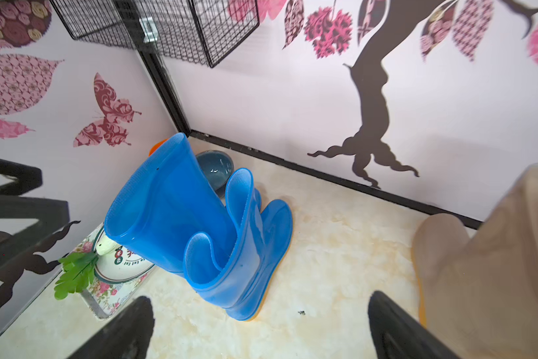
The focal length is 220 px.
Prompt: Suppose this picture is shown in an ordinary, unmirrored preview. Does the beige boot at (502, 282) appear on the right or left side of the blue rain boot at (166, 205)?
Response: right

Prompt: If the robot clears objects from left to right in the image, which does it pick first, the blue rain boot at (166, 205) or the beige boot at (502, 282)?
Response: the blue rain boot

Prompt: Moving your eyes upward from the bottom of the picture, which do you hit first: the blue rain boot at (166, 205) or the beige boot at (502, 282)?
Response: the beige boot

